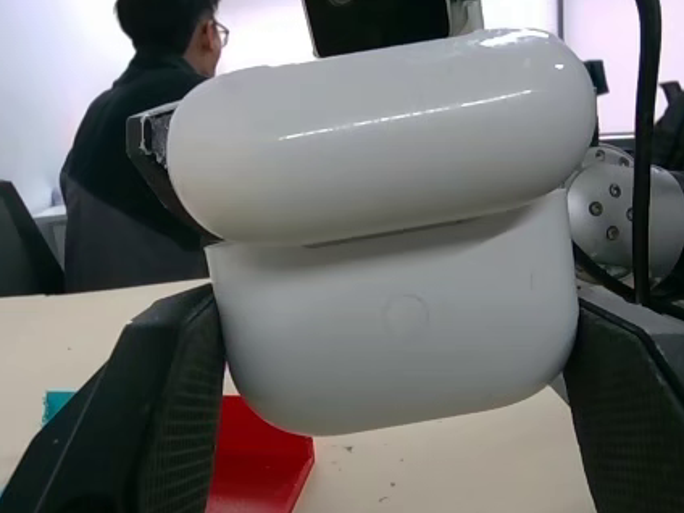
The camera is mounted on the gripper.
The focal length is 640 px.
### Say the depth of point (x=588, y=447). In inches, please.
3.4 in.

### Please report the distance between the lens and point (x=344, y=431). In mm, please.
91 mm from the camera.

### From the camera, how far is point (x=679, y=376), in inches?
The camera is 2.6 in from point (x=679, y=376).

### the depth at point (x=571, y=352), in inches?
Close to 3.7 in.

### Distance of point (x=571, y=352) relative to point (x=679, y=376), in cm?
It comes to 2.7 cm.

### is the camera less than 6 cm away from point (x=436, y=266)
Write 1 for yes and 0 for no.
0

